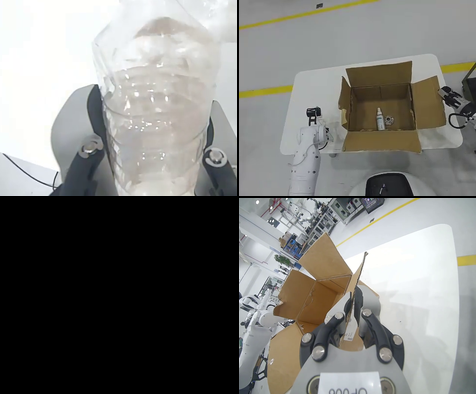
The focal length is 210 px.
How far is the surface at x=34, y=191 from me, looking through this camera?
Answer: ~133.3 centimeters
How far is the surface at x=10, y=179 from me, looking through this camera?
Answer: ~138.9 centimeters
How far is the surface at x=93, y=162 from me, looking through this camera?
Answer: ~8.5 centimeters
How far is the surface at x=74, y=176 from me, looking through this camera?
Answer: ~8.1 centimeters
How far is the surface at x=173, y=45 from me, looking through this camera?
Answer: ~8.5 centimeters
